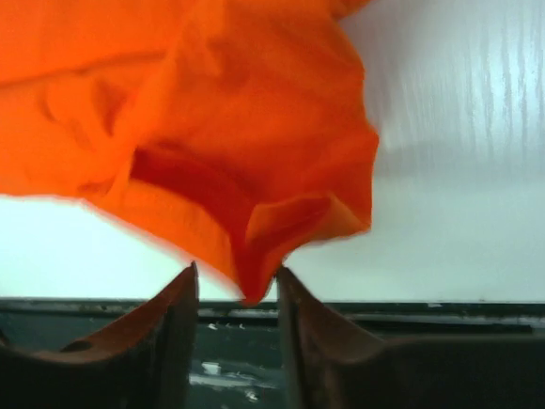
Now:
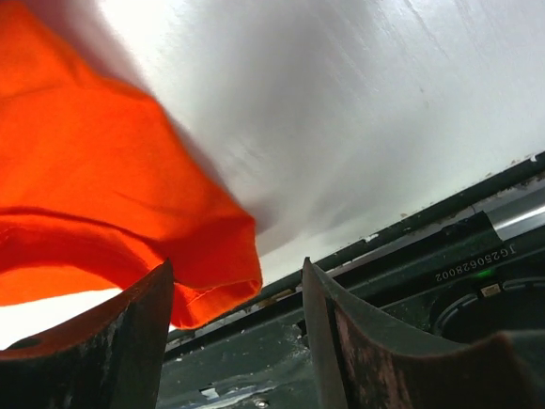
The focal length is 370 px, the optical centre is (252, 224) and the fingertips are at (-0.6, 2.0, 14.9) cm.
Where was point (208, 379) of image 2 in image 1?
[221, 355]
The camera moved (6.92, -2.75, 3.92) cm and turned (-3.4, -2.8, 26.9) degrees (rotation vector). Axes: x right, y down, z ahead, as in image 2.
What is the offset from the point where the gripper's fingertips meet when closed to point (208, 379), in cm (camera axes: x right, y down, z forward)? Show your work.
Same point in image 1: (221, 355)
Lens distortion: small
With the camera's turn undone = (221, 355) rotated by (3.4, 2.8, -26.9) degrees = (295, 327)
Parallax in x = 295 - 208 = 87 px
Pixels from centre = 295 - 252 = 43 px
Depth = (focal length · move right - pixels from centre · move ahead) / parallax = (370 · 6.92 - 43 · 3.92) / 87 = (2560.4 - 168.56) / 87 = 2391.84 / 87 = 27.5 cm
Right of the camera = (x - centre x) · depth / focal length = (208 - 252) · 27.5 / 370 = -3.3 cm
Down from the camera = (y - centre y) · depth / focal length = (379 - 224) · 27.5 / 370 = 11.5 cm
From the fingertips = (right, down, depth) - fingertips = (-3.3, 11.5, 27.5) - (-0.6, 2.0, 14.9) = (-2.7, 9.5, 12.6) cm
Is that point where the fingertips would close? no
